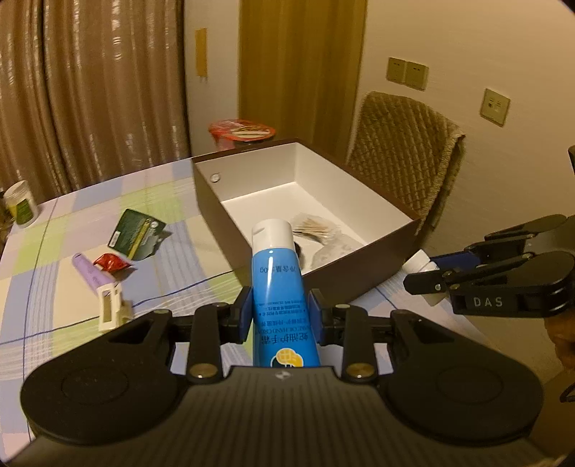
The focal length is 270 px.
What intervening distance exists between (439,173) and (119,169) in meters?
1.696

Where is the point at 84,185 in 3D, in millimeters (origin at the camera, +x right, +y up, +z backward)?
(-1237, 276, -1327)

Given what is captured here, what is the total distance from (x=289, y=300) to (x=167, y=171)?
667 millimetres

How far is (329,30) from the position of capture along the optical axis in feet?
2.466

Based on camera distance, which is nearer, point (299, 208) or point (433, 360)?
point (433, 360)

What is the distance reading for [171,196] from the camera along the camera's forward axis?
1.950 feet

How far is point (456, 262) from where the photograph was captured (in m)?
0.194

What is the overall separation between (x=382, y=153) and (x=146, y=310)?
0.883 m

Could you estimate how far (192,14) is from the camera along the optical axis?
931mm

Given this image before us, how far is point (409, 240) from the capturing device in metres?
0.382

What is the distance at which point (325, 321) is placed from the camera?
4.14 inches

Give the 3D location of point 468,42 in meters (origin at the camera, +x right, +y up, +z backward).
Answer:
(0.553, 0.556, -0.499)

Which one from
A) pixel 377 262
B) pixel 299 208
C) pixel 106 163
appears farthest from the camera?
pixel 106 163

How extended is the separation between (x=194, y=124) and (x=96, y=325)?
4.211 ft

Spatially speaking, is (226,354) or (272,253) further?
(226,354)

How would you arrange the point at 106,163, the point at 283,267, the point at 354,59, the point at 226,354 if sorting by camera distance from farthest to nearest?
the point at 106,163
the point at 354,59
the point at 226,354
the point at 283,267

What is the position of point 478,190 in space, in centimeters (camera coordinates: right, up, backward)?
(62.0, 12.3, -67.5)

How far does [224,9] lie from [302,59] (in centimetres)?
32.8

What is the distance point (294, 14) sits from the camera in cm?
65.9

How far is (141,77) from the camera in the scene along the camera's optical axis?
1.175 meters

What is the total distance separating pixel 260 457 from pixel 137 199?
2.163 feet

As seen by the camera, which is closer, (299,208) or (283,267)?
(283,267)

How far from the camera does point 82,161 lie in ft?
4.134
